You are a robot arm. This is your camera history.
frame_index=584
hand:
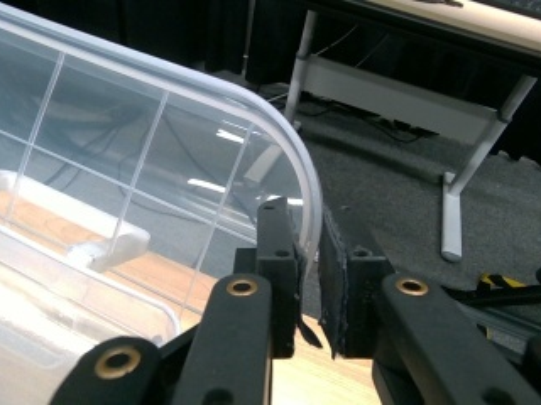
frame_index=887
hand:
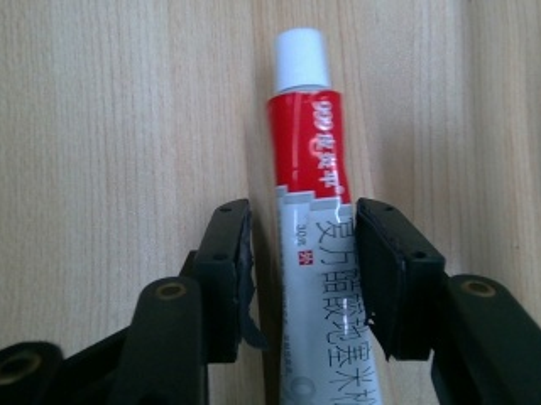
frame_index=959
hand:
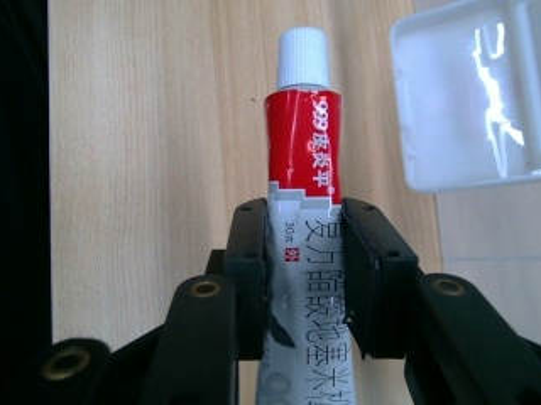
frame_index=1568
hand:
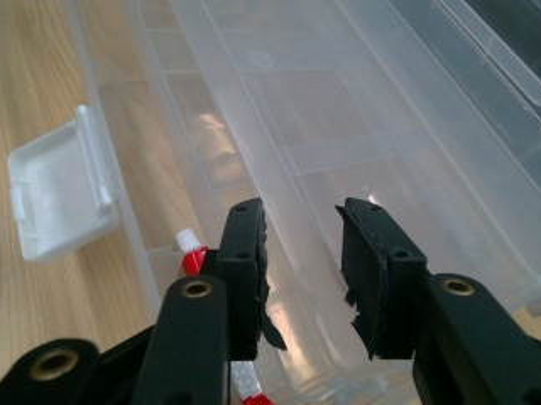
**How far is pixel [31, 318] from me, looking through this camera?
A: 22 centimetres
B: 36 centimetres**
A

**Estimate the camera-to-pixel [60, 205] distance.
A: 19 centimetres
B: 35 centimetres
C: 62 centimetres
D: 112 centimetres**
A

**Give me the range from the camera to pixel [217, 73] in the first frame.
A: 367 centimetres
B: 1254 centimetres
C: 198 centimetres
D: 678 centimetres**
C

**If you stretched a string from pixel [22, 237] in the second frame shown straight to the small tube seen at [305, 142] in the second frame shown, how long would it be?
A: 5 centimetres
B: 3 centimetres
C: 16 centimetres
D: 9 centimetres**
D

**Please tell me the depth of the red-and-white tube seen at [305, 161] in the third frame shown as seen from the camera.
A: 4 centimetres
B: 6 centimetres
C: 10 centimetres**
C

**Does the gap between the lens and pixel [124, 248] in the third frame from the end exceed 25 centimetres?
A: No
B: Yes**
A

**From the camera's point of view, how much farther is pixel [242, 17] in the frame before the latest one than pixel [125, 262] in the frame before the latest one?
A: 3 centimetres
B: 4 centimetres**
A

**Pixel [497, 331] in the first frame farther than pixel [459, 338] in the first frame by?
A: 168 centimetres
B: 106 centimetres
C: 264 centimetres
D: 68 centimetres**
B

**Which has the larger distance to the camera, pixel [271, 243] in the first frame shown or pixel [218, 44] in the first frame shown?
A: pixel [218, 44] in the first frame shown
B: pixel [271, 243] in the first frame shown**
A

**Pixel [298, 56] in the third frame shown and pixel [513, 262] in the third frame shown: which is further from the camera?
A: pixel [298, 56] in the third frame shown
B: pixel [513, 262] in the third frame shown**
B

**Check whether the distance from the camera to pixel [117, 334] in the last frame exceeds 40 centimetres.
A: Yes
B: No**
B

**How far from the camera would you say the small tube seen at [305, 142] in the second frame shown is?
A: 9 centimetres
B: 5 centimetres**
A

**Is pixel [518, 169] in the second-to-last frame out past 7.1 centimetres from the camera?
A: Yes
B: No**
A

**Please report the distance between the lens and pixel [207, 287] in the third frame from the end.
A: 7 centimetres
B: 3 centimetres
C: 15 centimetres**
A

